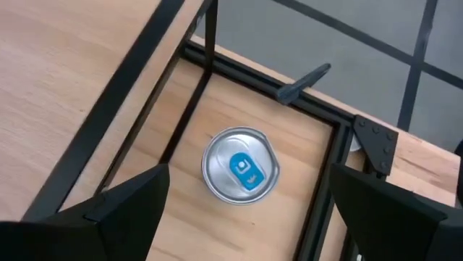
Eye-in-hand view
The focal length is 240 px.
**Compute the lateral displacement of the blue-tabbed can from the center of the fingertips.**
left 0.004 metres

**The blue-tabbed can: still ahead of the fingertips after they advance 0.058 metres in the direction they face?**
no

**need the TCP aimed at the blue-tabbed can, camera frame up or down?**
down

